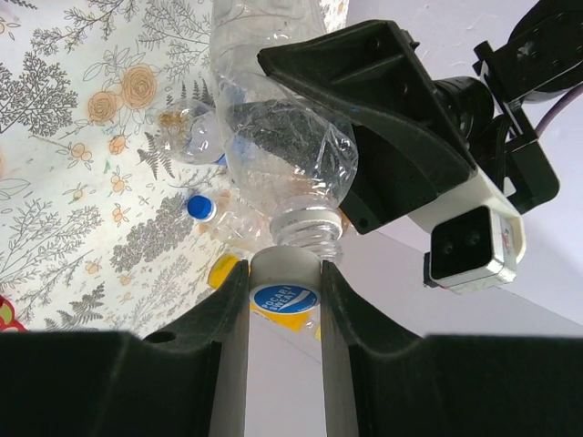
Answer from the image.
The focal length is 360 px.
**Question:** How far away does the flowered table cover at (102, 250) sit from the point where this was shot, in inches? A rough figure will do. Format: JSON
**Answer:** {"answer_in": 15}

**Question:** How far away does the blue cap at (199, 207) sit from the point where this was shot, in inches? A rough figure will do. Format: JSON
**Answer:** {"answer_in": 18}

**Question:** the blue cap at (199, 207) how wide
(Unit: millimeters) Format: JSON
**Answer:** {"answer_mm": 32}

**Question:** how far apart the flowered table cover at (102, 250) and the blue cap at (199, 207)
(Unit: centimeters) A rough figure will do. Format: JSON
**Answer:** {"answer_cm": 13}

